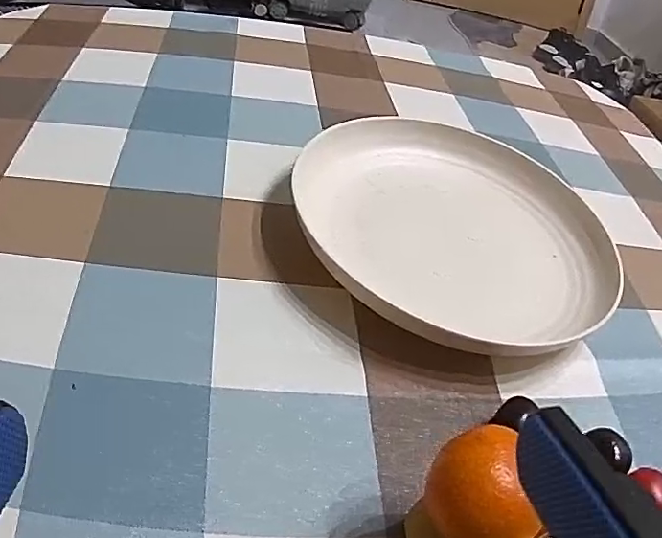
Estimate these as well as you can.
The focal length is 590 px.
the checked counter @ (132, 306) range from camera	25.3 centimeters
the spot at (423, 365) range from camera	26.6 centimeters
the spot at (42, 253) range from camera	26.2 centimeters
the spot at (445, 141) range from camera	39.1 centimeters
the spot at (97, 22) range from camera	47.9 centimeters
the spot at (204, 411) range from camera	22.3 centimeters
